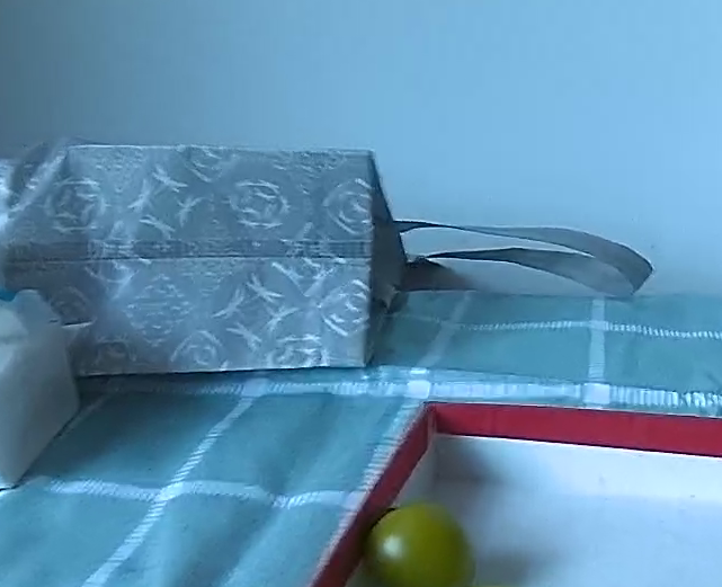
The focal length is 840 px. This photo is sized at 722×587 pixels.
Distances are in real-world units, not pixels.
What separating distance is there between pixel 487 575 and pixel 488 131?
0.488 metres

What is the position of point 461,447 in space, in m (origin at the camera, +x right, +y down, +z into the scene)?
(0.041, 0.063, 0.338)

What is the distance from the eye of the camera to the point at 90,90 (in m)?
0.781

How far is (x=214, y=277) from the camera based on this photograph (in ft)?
1.523

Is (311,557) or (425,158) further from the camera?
(425,158)

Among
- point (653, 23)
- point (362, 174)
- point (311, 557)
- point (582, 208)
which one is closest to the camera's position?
point (311, 557)

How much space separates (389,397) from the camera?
425 millimetres

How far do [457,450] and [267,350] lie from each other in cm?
14.6

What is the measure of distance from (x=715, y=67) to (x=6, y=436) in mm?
577

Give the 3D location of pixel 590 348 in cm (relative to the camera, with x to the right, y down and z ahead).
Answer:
(12.9, 3.0, 46.5)

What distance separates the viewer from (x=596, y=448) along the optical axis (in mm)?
321

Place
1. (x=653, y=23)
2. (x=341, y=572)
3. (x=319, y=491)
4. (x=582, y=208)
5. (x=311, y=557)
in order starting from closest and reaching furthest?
(x=341, y=572)
(x=311, y=557)
(x=319, y=491)
(x=653, y=23)
(x=582, y=208)

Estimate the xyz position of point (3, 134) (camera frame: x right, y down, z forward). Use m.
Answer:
(-0.373, -0.178, 0.818)

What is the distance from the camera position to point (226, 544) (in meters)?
0.311

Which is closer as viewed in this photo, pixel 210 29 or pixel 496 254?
pixel 496 254

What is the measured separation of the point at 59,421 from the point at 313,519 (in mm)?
176

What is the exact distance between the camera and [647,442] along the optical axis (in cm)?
31.5

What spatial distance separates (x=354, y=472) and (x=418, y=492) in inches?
1.73

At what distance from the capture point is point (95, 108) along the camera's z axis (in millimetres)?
785

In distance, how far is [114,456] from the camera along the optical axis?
392mm

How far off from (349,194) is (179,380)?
140mm

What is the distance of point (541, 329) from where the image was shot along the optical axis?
499 millimetres
